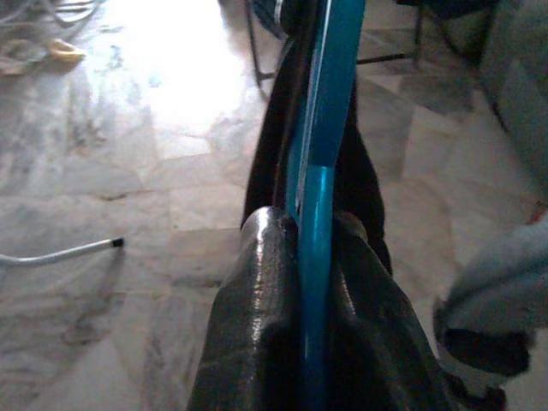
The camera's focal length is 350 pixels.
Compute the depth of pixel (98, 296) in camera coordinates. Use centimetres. I'd estimate 82.8 centimetres.
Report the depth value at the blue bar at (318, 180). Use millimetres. Its depth is about 68 millimetres.
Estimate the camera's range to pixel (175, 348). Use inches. I'd estimate 29.3 inches.
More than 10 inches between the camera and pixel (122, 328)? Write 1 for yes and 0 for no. 1
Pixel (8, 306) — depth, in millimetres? Roughly 843 millimetres from the viewpoint.
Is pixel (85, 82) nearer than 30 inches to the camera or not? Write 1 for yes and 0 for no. 0
